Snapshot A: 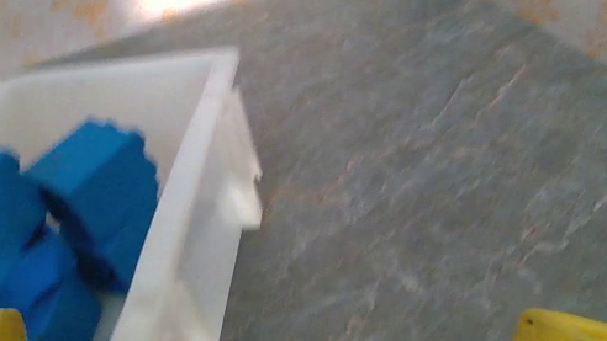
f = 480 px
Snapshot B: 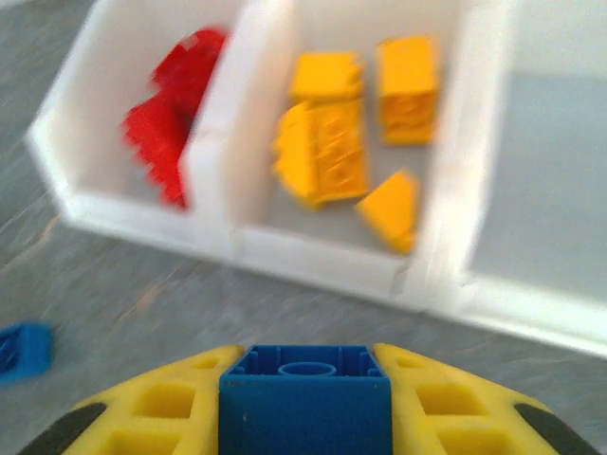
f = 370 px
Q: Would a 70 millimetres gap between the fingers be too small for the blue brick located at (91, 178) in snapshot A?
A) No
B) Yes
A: A)
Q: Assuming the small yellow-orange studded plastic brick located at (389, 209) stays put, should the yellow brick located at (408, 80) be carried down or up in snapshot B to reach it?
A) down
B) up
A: A)
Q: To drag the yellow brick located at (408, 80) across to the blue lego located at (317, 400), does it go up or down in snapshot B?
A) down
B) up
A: A)
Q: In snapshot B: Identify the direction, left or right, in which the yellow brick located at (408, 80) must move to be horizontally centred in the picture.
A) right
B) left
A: B)
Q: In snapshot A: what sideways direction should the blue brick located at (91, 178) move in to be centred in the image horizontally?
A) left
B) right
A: B)
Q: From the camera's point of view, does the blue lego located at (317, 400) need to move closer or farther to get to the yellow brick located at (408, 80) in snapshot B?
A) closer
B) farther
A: B)
